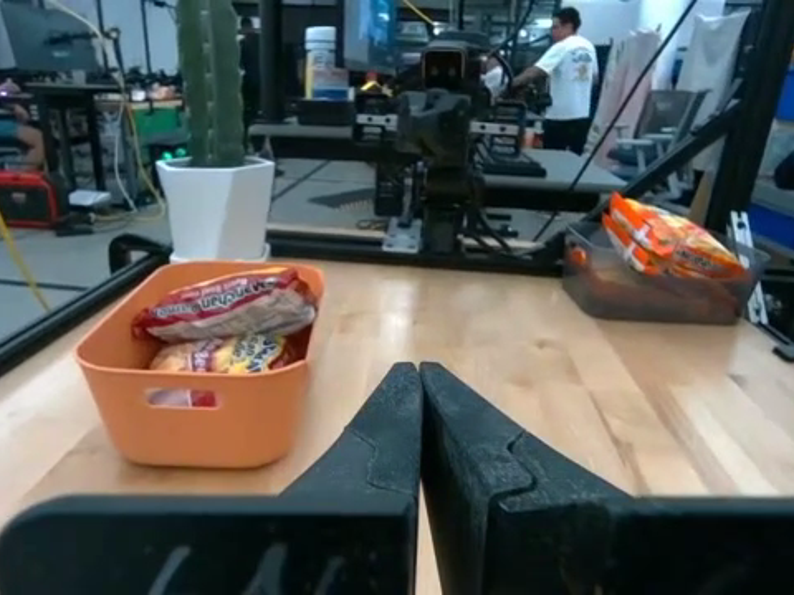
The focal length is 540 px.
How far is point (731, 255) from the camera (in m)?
0.597
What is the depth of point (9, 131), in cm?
419.4
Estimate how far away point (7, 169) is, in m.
4.142
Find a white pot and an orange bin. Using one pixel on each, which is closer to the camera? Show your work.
White pot: at (219, 199), depth ~ 61.9 cm
Orange bin: at (237, 435), depth ~ 32.7 cm
Depths: 32.7 < 61.9
Closer: orange bin
